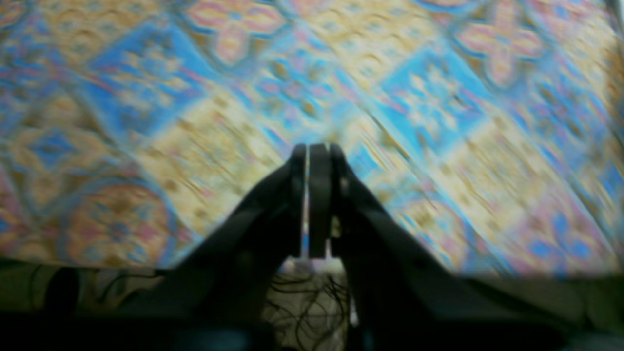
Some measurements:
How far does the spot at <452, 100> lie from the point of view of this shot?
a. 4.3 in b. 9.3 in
b.
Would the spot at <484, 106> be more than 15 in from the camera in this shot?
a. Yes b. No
b.
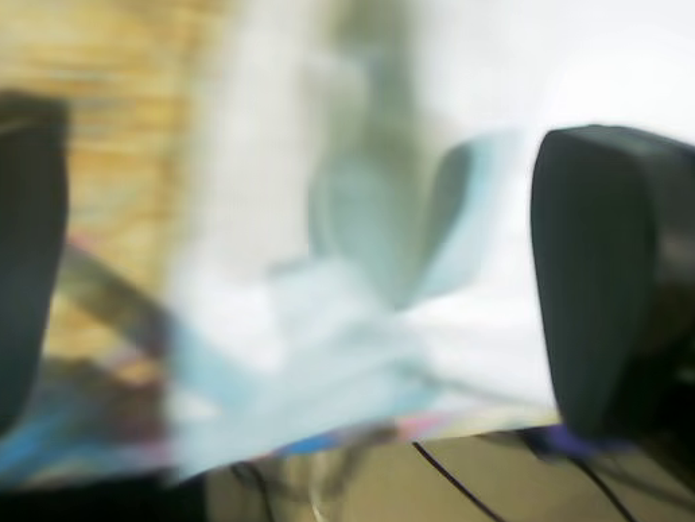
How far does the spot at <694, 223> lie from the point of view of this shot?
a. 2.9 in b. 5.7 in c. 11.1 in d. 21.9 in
a.
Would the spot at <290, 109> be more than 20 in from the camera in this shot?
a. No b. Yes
a.
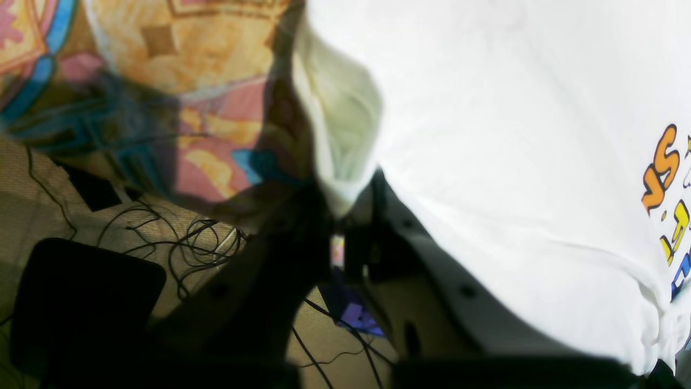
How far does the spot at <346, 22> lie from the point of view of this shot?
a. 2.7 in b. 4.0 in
b.
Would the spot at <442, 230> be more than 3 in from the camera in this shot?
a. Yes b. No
a.
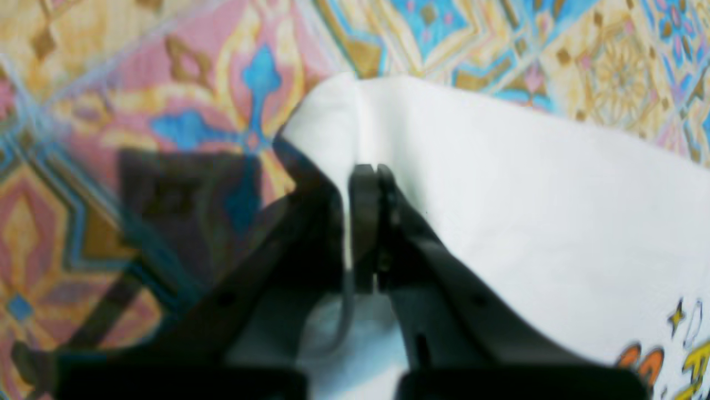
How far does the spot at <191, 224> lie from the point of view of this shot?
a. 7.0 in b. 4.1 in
b.
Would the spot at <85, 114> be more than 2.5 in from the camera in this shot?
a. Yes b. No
a.
